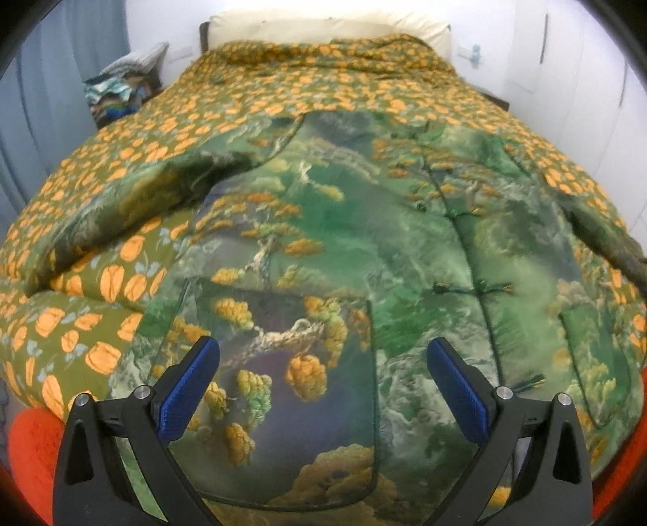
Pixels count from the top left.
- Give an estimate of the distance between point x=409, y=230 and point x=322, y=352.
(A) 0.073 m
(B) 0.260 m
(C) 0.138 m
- (C)
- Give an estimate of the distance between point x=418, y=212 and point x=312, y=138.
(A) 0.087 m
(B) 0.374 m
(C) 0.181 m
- (C)
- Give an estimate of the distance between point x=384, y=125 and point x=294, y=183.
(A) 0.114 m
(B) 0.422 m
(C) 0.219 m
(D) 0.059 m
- (C)
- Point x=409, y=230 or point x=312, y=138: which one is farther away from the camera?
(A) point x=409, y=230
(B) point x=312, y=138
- (B)
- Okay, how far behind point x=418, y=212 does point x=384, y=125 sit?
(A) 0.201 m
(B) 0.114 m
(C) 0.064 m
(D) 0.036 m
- (B)
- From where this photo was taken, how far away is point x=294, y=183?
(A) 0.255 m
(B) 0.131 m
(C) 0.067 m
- (A)
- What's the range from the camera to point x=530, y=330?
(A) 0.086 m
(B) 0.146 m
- (B)
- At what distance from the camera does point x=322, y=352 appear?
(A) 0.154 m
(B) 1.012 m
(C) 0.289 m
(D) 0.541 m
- (A)
